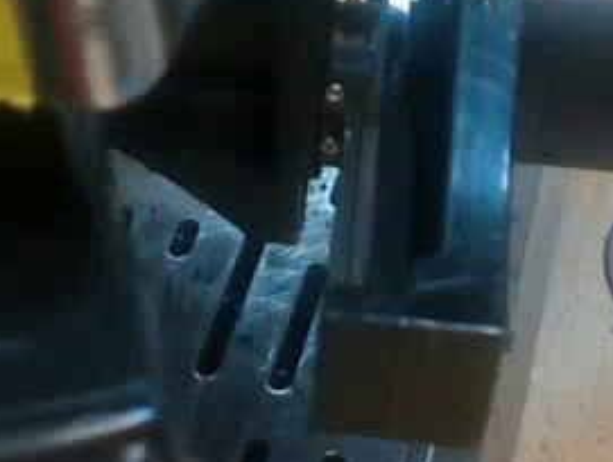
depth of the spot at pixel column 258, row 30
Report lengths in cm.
16.2 cm
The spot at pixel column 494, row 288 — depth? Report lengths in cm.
13.4 cm
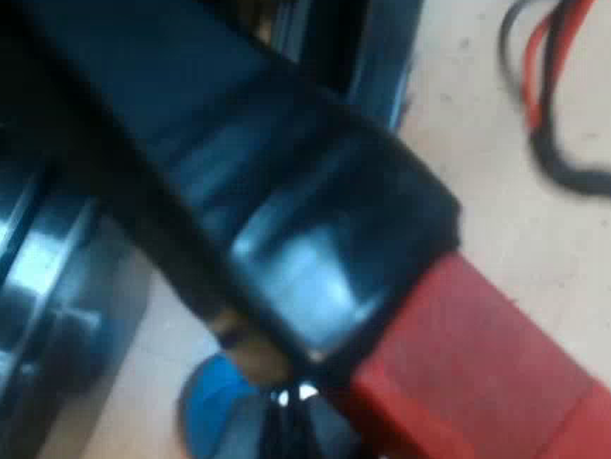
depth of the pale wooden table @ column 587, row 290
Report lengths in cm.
30.2 cm
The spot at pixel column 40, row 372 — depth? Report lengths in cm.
21.0 cm
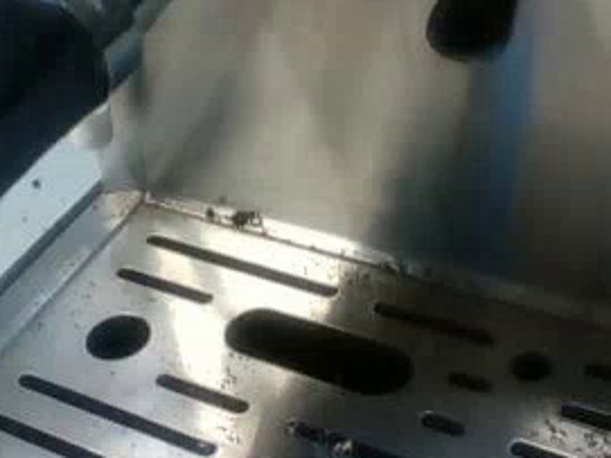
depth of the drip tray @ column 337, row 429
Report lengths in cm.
34.8 cm
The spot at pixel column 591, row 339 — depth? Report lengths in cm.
36.4 cm
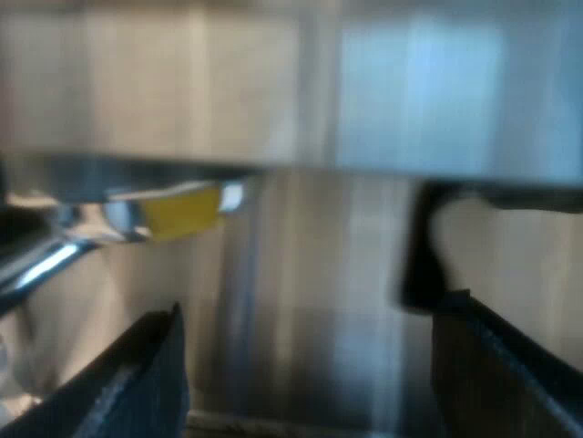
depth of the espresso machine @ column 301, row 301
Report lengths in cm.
21.0 cm
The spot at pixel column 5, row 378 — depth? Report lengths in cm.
23.3 cm
